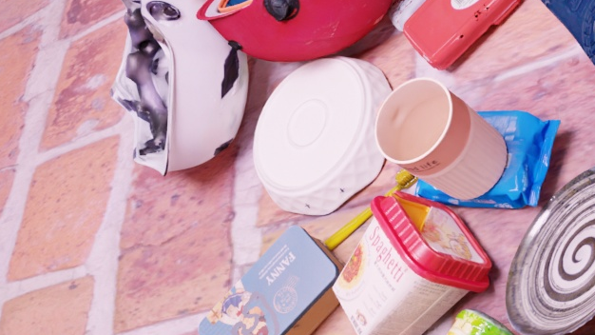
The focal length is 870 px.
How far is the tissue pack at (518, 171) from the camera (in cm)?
87.8
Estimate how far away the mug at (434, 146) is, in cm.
82.0
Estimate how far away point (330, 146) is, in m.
1.018
